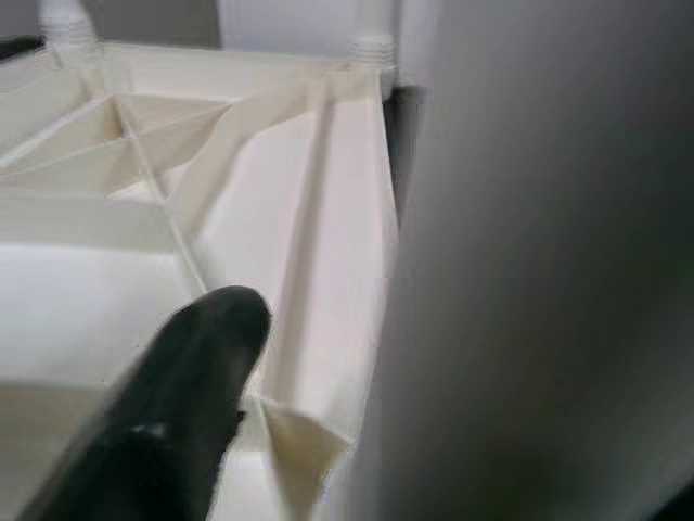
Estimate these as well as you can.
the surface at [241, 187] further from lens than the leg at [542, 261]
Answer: yes
